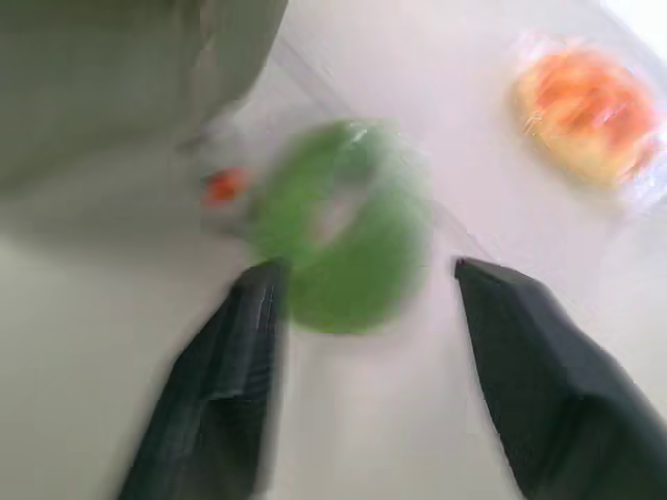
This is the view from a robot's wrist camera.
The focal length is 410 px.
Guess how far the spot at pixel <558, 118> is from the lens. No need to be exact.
0.23 metres
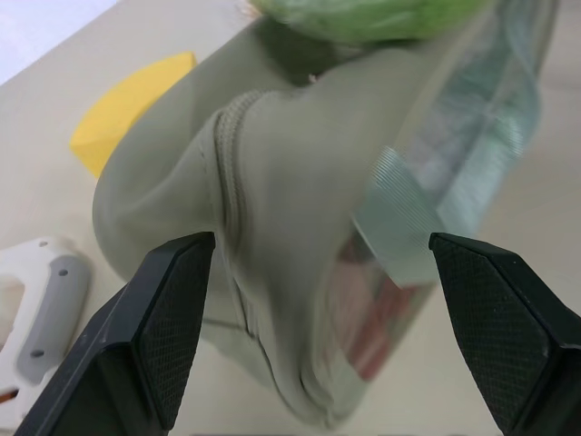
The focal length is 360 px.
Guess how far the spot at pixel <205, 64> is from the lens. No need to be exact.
0.14 metres
